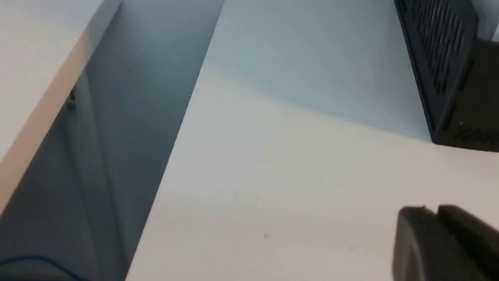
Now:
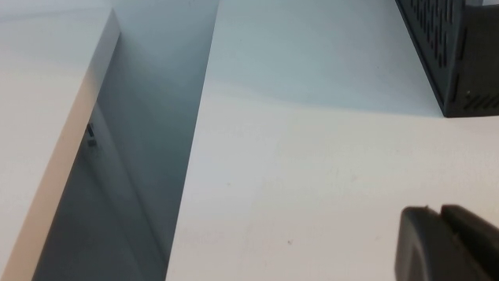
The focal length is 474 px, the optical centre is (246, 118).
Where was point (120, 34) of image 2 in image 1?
[122, 2]
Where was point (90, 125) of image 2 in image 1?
[74, 88]
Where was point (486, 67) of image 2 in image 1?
[483, 102]
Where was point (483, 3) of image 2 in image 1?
[492, 39]
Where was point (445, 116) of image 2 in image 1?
[433, 141]
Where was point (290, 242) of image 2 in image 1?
[266, 236]
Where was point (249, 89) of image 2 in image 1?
[246, 81]
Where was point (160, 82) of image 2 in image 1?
[152, 59]
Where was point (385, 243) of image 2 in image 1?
[359, 253]
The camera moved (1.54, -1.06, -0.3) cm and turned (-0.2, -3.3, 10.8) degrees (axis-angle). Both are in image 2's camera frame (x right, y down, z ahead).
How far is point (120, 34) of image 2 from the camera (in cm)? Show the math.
In image 1: (122, 2)
Lens distortion: small
With the camera's turn undone = (122, 2) rotated by (0.2, 3.3, -10.8) degrees = (131, 24)
Disparity in x = 131 − 120 = 11 px
Pixels from centre = 131 − 246 = -115 px
Depth = (focal length × move right − pixels from centre × move ahead) / disparity = (474 × 1.54 − (-115) × (-0.3)) / 11 = (729.96 − 34.5) / 11 = 695.46 / 11 = 63.2 cm
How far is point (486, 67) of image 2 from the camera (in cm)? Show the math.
In image 1: (483, 102)
Lens distortion: small
With the camera's turn undone = (483, 102) rotated by (0.2, 3.3, -10.8) degrees = (510, 52)
Disparity in x = 510 − 486 = 24 px
Pixels from centre = 510 − 246 = 264 px
Depth = (focal length × move right − pixels from centre × move ahead) / disparity = (474 × 1.54 − 264 × (-0.3)) / 24 = (729.96 − (-79.2)) / 24 = 809.16 / 24 = 33.7 cm
